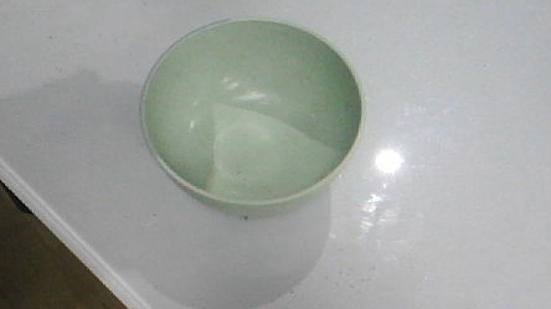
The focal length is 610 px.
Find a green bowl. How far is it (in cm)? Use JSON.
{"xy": [252, 103], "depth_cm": 43.3}
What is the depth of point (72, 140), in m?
0.424
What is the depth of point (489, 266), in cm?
39.1
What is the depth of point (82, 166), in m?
0.417
